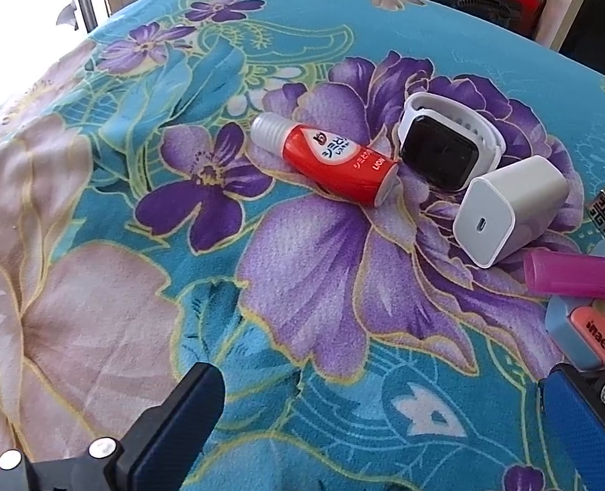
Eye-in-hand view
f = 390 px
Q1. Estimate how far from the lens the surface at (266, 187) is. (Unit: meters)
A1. 0.183m

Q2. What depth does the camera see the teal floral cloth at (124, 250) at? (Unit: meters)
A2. 0.165m

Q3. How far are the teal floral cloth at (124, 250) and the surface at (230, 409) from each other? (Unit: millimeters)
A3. 86mm

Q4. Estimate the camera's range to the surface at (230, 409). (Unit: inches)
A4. 5.1in

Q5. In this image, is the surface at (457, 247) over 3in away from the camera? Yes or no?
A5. yes

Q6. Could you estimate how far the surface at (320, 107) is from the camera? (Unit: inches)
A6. 8.2in

